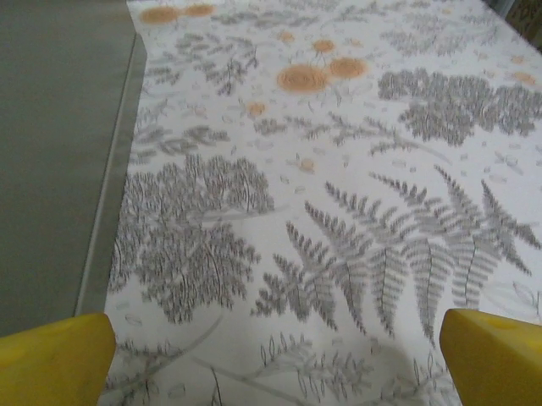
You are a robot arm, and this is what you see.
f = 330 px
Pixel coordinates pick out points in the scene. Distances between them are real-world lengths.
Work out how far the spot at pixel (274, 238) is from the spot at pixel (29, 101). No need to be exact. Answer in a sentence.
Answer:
I get 124 mm.
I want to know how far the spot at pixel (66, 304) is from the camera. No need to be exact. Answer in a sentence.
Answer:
It's about 132 mm away.
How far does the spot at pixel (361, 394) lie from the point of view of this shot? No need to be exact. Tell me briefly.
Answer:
About 136 mm from the camera.
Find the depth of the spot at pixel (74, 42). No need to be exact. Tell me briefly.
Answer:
167 mm from the camera.
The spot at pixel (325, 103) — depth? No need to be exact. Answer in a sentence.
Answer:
The spot at pixel (325, 103) sits about 248 mm away.
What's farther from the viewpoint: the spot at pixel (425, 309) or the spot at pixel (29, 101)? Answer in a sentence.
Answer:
The spot at pixel (425, 309) is farther.
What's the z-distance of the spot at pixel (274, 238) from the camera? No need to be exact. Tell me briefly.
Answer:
Roughly 180 mm from the viewpoint.
